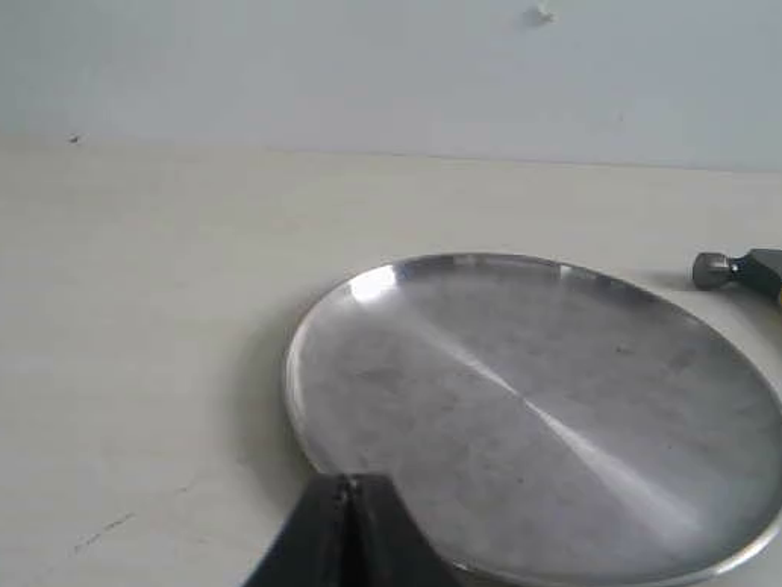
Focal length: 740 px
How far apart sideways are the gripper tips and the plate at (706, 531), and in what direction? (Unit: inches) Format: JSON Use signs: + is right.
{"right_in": 6.3}
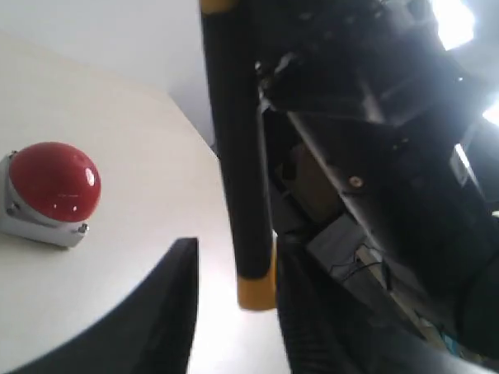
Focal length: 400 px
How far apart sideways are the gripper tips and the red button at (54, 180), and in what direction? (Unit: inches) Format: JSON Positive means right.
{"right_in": -6.6}
